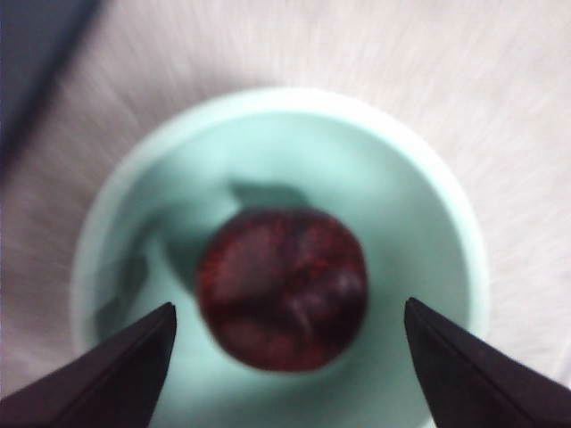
Operator: Determine if the bowl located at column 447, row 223 is positioned left of the end effector. Answer yes or no.
Robot: No.
Operator: Measure the sideways offset of the plum from the jaws.
Robot: 0.4 cm to the left.
Operator: Along the approach direction, how far must the gripper still advance to reach the bowl?
Robot: 1.7 cm.
